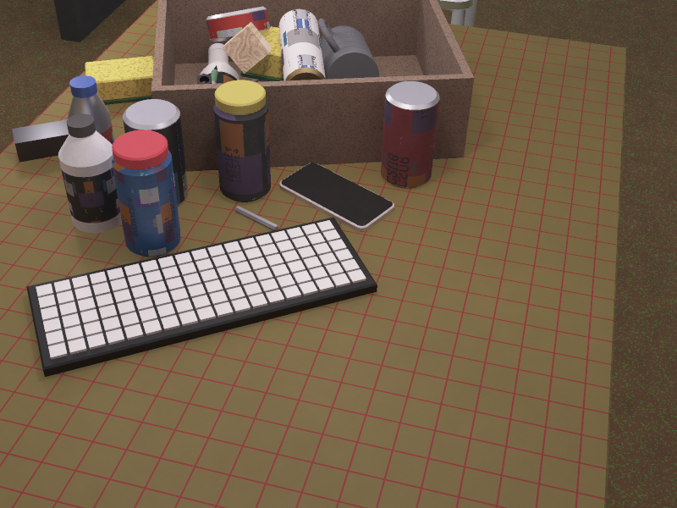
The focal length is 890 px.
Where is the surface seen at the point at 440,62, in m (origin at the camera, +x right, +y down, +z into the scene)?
(0.143, -0.268, 1.250)

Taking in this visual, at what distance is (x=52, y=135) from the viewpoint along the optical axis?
3.829 ft

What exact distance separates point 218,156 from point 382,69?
398mm

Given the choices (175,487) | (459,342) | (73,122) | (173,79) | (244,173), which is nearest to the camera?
(175,487)

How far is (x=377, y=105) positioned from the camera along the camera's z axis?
44.57 inches

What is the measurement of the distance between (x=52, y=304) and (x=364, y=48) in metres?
0.58

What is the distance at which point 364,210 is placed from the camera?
1.09 m

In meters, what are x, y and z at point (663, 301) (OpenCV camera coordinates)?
(0.706, 0.104, 1.944)

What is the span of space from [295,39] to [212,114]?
5.89 inches

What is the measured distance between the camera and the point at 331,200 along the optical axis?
1107 millimetres

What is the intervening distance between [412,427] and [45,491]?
1.103 ft

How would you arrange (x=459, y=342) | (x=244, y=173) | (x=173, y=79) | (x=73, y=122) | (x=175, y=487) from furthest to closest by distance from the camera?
(x=173, y=79), (x=244, y=173), (x=73, y=122), (x=459, y=342), (x=175, y=487)

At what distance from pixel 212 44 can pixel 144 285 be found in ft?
1.67

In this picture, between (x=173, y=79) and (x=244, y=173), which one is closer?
(x=244, y=173)

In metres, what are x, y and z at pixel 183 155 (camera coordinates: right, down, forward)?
(-0.187, -0.119, 1.074)

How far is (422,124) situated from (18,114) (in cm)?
172.6

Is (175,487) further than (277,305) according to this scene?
No

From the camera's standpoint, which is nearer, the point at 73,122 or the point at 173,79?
the point at 73,122

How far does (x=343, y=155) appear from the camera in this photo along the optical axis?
1.18 m

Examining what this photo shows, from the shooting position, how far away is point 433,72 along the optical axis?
1.30 metres

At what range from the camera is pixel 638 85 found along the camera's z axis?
267.5 cm

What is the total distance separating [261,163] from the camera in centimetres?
108.2

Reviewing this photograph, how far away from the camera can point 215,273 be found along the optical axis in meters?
0.98
